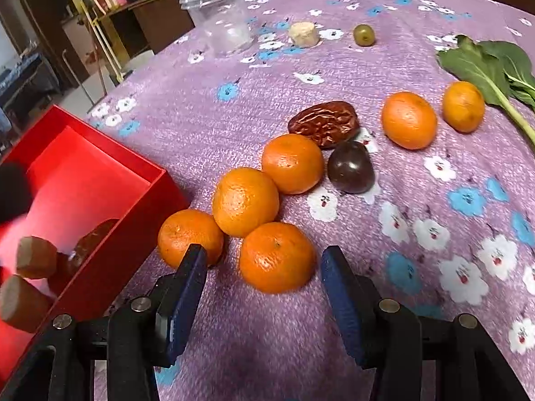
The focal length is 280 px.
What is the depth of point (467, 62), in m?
0.171
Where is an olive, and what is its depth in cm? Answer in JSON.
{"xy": [363, 34], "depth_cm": 23.6}
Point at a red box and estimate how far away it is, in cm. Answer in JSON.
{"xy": [86, 179], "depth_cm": 20.1}
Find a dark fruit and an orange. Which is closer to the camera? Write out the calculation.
Dark fruit: pixel (351, 173), depth ≈ 13.6 cm
Orange: pixel (278, 261), depth ≈ 10.8 cm
Comparison: 10.8 < 13.6
Answer: orange
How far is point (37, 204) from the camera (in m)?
0.198
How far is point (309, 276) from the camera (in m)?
0.114
